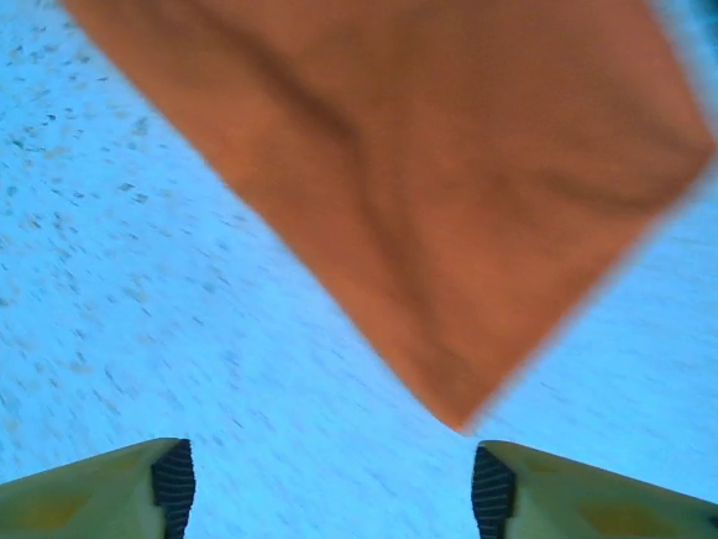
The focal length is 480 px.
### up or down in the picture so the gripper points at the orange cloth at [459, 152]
up

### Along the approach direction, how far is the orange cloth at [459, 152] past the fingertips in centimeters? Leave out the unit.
15.6

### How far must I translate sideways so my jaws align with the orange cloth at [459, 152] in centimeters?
right by 5.8

